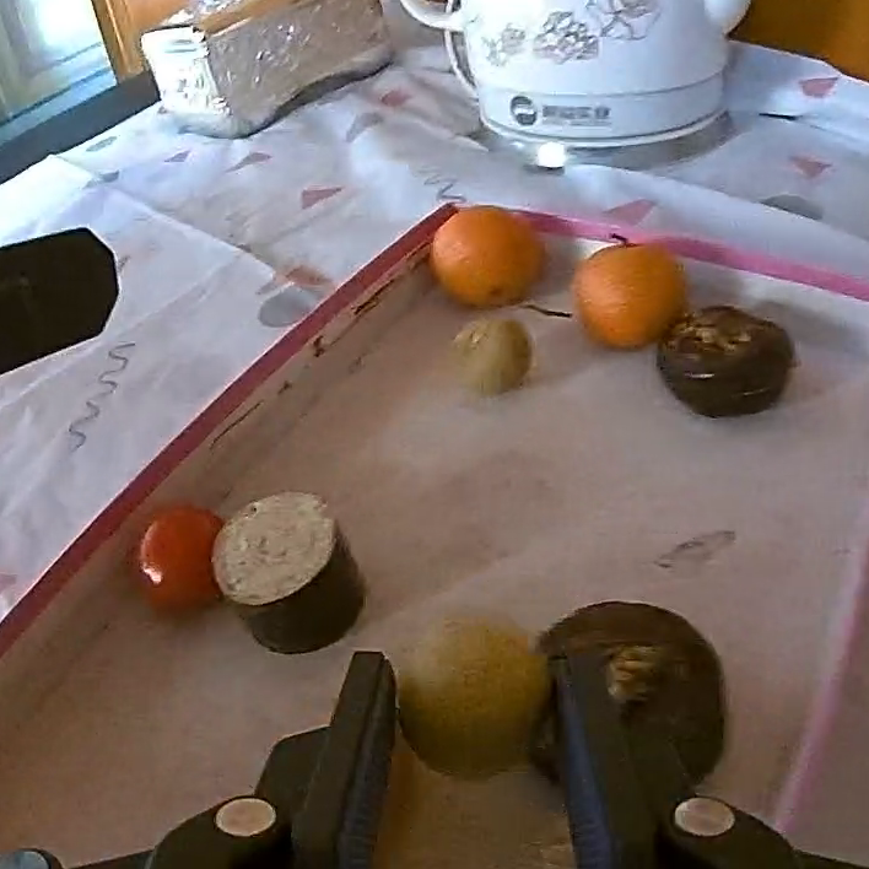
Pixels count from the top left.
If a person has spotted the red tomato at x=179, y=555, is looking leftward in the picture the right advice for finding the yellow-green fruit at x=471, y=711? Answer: no
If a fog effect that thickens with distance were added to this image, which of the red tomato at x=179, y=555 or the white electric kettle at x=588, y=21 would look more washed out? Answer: the white electric kettle
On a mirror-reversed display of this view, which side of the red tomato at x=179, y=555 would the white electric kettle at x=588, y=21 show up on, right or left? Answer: left
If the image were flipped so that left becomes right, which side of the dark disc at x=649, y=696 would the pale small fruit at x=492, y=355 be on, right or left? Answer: right
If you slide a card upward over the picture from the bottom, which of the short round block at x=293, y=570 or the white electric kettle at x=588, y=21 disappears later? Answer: the white electric kettle
